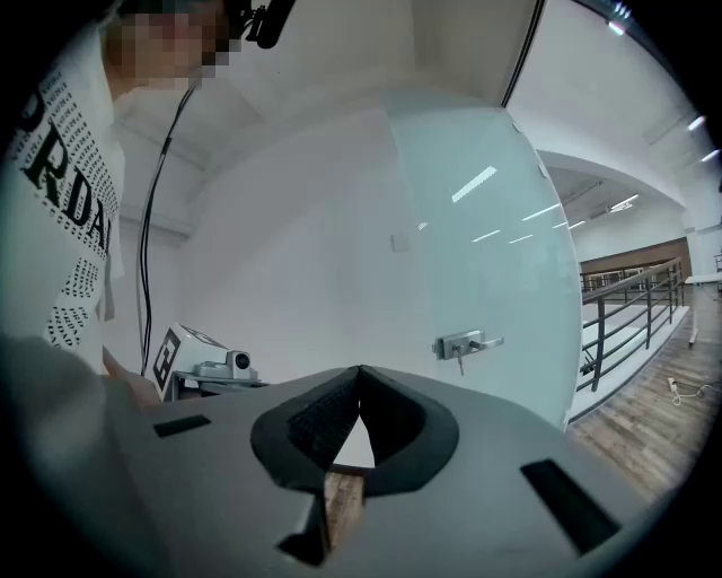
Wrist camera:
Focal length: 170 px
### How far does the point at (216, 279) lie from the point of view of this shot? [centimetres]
110.8

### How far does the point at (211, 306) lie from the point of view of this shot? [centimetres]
111.2

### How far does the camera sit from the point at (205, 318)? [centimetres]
112.3

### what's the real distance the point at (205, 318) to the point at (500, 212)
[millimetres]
2072

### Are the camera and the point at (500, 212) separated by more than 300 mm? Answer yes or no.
Yes.

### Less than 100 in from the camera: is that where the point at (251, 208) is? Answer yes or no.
Yes.

